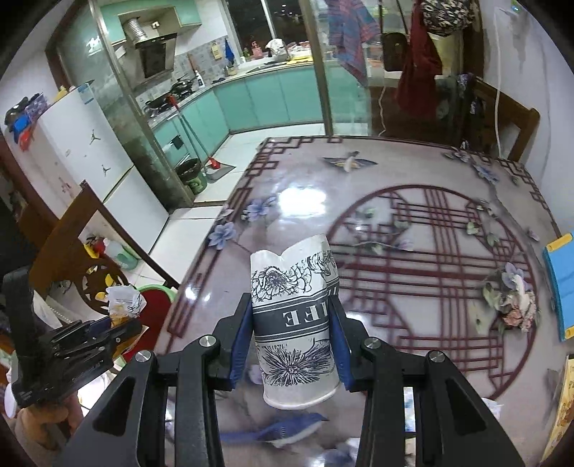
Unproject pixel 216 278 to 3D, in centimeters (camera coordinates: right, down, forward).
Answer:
(-12.2, 6.2, 36.5)

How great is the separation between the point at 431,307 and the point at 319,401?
24.9cm

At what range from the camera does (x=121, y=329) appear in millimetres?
164

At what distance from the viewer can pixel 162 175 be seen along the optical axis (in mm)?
1570

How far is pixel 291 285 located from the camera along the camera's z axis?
0.110 metres

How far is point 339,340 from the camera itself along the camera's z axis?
3.27 inches

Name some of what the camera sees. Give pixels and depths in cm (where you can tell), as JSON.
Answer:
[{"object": "table", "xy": [430, 165], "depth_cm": 43.1}, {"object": "paper wad", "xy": [520, 290]}, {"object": "blue folder", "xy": [560, 287]}, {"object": "bin", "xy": [158, 309], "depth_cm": 54.0}, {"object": "dented paper coffee cup", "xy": [296, 316], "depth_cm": 10.3}]

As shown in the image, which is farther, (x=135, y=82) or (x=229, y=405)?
(x=135, y=82)

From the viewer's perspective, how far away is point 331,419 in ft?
0.660

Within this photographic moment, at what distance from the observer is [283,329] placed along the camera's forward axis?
10.2 centimetres

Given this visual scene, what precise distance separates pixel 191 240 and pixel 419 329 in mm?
1587

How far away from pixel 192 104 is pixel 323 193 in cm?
225.1

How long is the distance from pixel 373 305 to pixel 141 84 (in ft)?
9.309

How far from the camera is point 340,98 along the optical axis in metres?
0.896

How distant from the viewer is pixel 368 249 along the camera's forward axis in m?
0.338

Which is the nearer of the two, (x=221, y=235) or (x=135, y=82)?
(x=221, y=235)

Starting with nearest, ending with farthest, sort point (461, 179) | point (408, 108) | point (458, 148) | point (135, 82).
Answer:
point (461, 179), point (458, 148), point (408, 108), point (135, 82)

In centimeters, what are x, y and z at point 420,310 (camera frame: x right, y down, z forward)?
(18.5, 9.5, 25.7)
